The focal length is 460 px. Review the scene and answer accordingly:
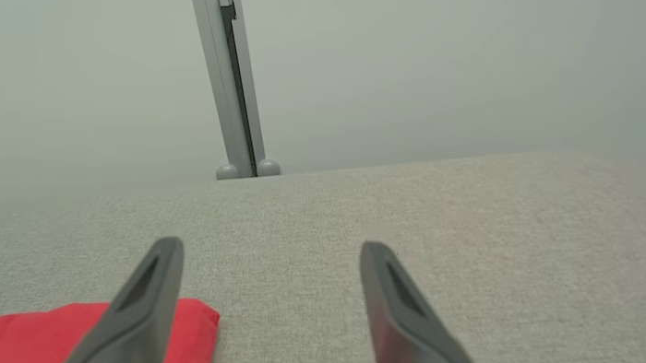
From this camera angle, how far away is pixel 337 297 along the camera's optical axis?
0.958ft

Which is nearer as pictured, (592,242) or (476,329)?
(476,329)

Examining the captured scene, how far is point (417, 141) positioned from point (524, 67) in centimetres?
17.9

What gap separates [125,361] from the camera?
0.070m

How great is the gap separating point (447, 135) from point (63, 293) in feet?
1.972

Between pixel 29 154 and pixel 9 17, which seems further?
pixel 29 154

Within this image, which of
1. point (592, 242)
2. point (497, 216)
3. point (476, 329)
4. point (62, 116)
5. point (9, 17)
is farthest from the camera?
point (62, 116)

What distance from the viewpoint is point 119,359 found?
0.225 ft

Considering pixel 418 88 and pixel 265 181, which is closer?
pixel 265 181

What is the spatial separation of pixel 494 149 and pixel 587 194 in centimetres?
37.4

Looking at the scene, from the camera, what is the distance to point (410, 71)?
2.297ft

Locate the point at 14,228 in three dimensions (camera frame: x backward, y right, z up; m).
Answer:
(-0.422, -0.310, -0.045)

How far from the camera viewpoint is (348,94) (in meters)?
0.717

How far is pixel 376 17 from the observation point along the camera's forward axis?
664mm

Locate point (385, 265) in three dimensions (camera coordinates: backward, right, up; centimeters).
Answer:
(-10.1, 1.4, -1.9)

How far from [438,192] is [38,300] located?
1.104 feet

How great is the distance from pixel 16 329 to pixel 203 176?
53.8cm

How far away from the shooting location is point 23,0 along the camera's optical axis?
2.104ft

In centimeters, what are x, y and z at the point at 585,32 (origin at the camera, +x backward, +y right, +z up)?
(-67.2, 35.8, 20.3)

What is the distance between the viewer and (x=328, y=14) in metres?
0.663

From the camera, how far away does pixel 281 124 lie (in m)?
0.742

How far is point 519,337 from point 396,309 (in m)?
0.206

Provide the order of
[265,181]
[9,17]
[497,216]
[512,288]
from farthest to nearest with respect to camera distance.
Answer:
[9,17] > [265,181] > [497,216] > [512,288]
